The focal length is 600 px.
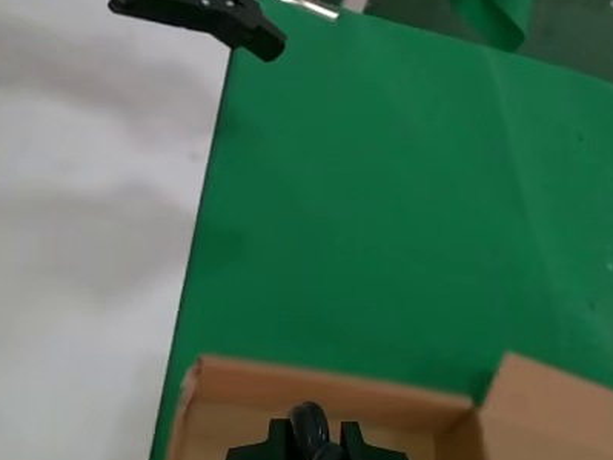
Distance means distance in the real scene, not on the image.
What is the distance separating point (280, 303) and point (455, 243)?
17.5 centimetres

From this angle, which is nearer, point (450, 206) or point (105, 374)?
point (105, 374)

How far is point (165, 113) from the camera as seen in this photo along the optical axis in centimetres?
52.0

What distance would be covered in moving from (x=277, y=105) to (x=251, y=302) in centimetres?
21.1

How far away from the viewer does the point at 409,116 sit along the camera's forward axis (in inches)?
23.96

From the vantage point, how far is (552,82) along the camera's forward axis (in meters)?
0.72

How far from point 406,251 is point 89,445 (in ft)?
0.93

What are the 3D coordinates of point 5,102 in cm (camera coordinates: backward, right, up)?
(-47.7, -24.6, 10.4)

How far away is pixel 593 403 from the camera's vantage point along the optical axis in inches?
17.36

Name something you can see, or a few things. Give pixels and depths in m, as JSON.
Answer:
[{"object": "empty box", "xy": [249, 402], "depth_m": 0.388}]

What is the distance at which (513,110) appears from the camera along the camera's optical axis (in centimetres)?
66.6

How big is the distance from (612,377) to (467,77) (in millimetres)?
348

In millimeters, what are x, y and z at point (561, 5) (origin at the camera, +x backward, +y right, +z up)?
(-2299, 970, 855)

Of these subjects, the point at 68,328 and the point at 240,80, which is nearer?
the point at 68,328

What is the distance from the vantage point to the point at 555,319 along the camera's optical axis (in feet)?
1.68

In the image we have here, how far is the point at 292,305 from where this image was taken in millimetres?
448

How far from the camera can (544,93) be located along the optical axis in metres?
0.70

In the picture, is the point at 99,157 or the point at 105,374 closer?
the point at 105,374
